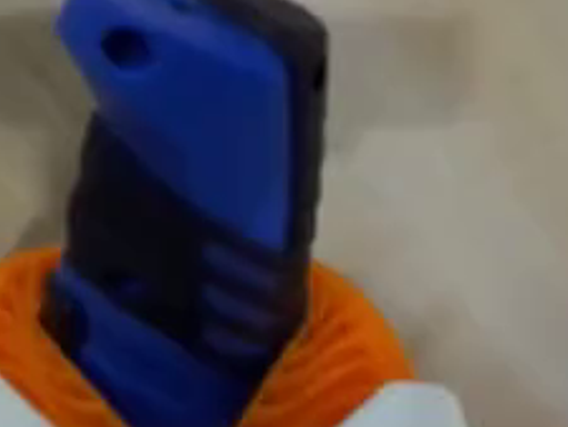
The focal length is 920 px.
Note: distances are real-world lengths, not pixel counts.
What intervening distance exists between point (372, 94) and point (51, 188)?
10.2cm

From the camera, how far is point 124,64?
16.8cm

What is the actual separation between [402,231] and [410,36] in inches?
2.37

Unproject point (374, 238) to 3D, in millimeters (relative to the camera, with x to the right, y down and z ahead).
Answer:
(28, 8, 297)

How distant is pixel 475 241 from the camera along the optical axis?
30.9cm

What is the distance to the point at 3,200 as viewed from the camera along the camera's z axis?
0.846ft

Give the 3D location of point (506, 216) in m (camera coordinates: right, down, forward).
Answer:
(0.071, 0.001, 0.312)

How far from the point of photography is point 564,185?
317 mm

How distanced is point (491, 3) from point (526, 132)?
0.04 metres

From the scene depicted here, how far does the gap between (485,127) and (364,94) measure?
43mm

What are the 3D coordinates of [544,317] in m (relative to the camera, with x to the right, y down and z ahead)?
(0.086, 0.035, 0.321)

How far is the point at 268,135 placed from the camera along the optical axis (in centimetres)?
16.6

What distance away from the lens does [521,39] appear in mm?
305

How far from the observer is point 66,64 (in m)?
0.26

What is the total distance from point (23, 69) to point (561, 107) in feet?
0.56

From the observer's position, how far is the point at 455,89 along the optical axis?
11.81 inches

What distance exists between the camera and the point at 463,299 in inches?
12.23

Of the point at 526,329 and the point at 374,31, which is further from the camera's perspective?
the point at 526,329

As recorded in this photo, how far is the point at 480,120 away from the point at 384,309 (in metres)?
0.07

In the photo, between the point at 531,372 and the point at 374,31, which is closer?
the point at 374,31
